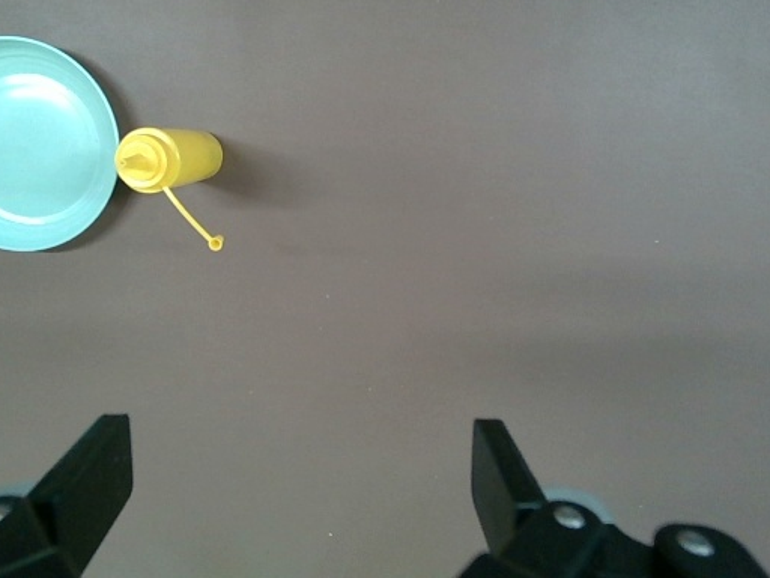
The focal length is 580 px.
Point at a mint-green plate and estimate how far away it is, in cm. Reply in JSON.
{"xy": [12, 122], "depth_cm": 55.4}
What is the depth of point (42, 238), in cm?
55.7
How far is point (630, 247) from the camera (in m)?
0.559
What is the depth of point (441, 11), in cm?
53.1
